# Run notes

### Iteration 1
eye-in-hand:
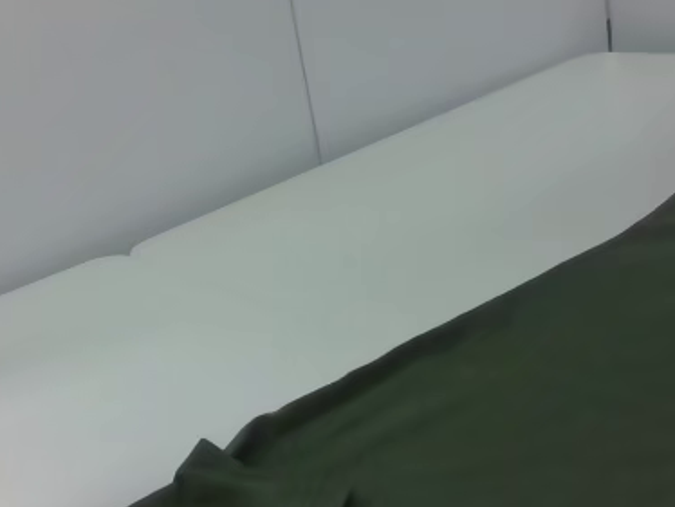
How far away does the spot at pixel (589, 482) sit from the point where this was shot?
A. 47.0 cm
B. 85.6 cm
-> A

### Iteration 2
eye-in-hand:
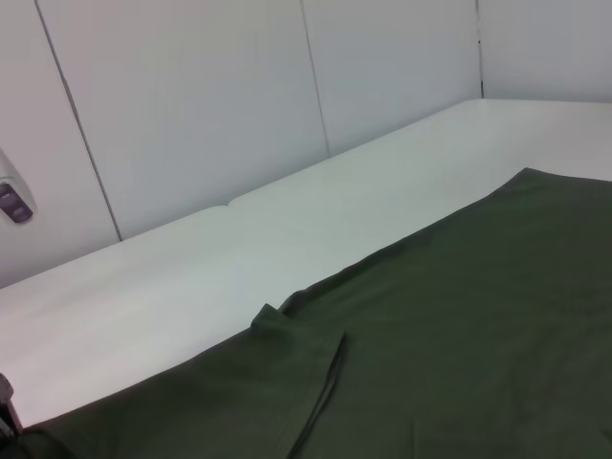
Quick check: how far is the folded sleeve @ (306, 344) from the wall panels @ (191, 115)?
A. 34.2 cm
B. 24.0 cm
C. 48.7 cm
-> C
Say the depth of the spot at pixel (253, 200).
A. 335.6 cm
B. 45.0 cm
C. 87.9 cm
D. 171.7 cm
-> C
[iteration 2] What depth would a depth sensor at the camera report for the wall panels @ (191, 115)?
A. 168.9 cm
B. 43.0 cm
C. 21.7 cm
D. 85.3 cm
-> D
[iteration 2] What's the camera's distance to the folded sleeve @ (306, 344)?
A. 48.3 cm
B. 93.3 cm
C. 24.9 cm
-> A

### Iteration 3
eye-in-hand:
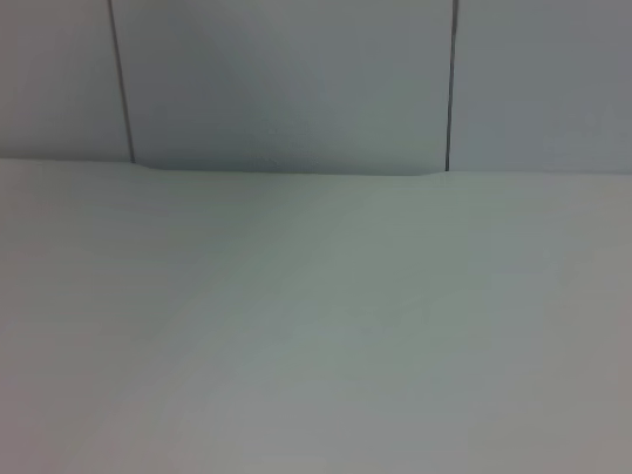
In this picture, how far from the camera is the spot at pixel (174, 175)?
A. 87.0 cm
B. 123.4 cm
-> A

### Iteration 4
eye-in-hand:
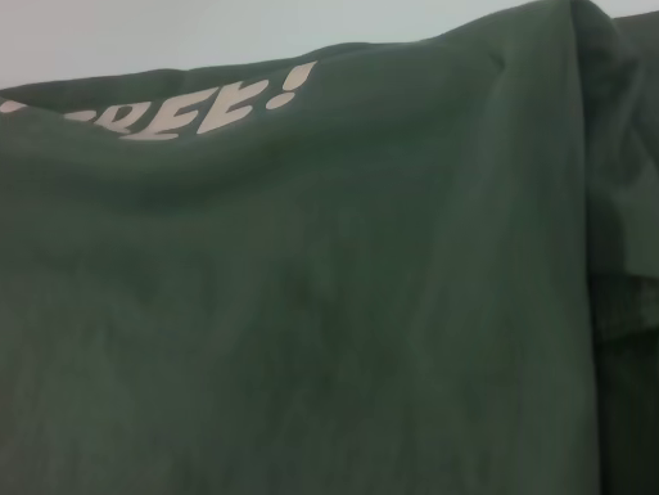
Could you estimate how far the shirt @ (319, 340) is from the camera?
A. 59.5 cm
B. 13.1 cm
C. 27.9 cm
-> C
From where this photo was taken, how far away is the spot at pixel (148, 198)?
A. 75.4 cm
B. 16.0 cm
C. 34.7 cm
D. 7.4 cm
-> C
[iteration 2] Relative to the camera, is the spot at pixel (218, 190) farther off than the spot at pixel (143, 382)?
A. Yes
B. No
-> A
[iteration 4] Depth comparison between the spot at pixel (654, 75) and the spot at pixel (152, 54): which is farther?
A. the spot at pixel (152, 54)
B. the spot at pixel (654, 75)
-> A

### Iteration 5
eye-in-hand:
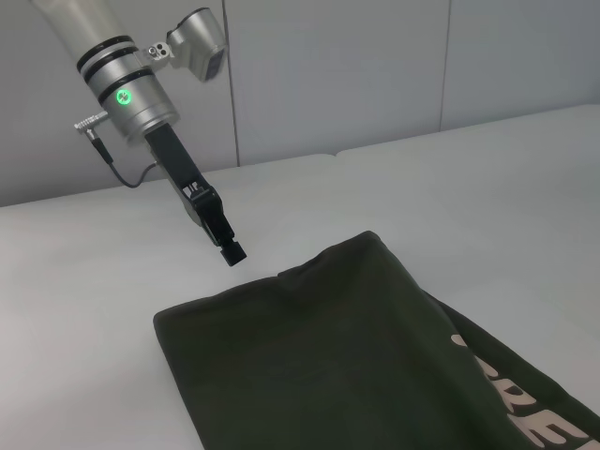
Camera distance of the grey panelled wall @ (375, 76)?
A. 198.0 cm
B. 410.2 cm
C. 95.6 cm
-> C
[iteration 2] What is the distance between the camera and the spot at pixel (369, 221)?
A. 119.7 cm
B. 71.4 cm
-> B
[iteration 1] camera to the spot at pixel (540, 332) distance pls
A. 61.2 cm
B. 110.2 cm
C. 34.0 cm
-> A
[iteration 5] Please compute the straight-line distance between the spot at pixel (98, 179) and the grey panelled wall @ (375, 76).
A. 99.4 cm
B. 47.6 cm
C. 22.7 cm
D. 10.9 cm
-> B
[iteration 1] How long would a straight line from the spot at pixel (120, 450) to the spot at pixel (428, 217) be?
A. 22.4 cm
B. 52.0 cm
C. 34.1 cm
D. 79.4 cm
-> C
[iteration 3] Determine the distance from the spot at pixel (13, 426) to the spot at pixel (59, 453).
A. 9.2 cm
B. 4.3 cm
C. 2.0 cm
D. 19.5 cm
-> B
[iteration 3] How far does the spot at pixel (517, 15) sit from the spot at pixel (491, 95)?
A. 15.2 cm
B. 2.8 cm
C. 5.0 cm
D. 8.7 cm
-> D
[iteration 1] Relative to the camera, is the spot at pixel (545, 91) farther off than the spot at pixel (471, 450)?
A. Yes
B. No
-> A
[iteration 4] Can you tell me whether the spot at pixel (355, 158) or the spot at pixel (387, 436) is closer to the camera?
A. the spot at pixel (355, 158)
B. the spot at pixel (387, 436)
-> B
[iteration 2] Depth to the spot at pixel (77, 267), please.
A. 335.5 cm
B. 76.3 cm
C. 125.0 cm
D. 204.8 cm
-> B
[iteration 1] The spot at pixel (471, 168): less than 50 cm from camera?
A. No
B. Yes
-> A
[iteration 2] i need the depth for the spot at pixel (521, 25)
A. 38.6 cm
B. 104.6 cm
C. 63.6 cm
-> B
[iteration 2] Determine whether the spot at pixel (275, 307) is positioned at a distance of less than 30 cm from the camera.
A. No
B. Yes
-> A
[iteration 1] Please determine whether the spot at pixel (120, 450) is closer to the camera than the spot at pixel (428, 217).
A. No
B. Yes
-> B
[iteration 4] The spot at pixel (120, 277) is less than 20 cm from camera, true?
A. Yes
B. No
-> B
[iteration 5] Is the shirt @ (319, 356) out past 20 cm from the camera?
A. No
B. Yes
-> B
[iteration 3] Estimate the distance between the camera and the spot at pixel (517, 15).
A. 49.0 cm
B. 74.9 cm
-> B
